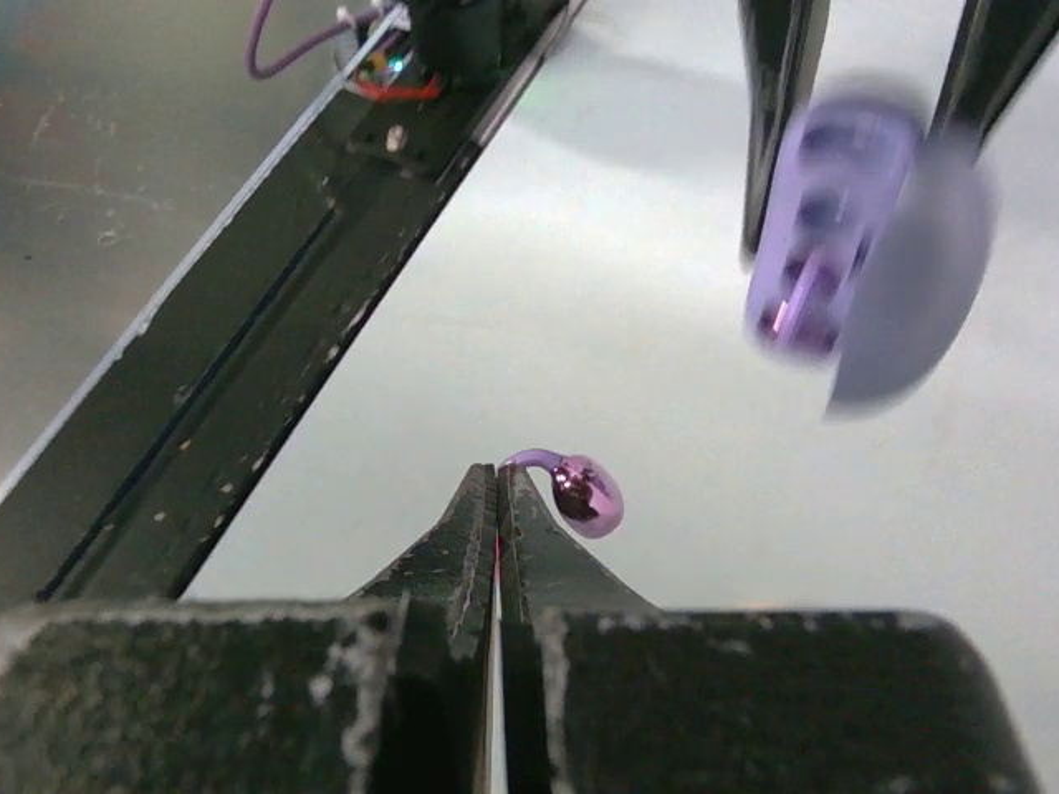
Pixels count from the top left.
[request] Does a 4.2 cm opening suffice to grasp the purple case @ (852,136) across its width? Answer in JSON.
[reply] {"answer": true}
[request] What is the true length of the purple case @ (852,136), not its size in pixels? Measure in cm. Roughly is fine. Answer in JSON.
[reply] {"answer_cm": 6}
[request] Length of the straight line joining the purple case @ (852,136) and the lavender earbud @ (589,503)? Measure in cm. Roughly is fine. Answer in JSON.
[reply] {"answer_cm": 9}
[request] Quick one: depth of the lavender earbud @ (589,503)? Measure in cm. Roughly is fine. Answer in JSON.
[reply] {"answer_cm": 14}
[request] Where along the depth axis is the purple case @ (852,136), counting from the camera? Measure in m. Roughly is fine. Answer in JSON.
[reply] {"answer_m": 0.15}
